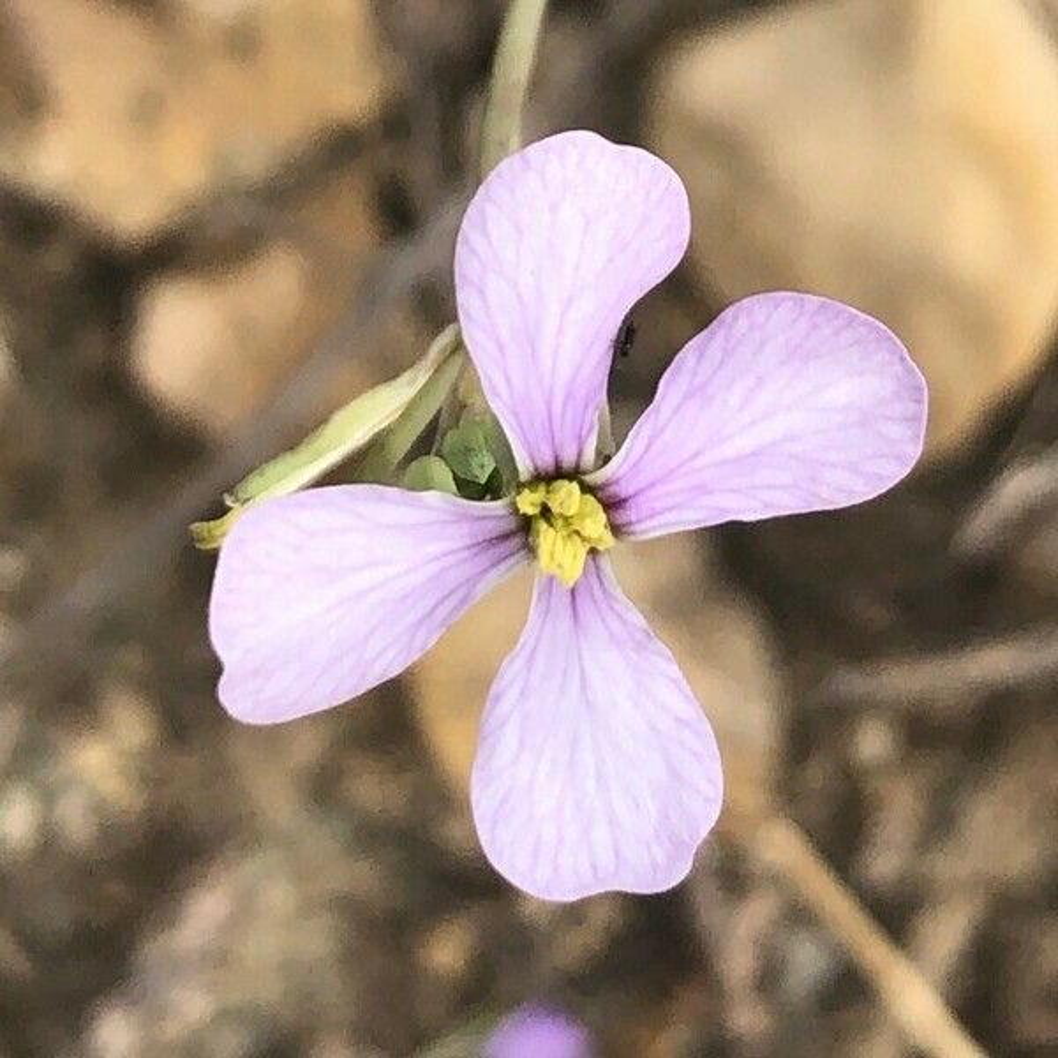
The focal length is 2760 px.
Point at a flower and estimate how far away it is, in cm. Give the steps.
Pixel: (681, 466)
Edges: (475, 820), (686, 201)
Size in pixels = √((686 − 475)² + (820 − 201)²) = 654 px
Physical size ≈ 1.9 cm
Distance from the camera = focal length × physical size / size in pixels = 2760 × 1.9 / 654 = 8.0 cm
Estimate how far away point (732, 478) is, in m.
0.082
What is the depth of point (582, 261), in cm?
7.8
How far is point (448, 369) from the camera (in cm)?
8.3
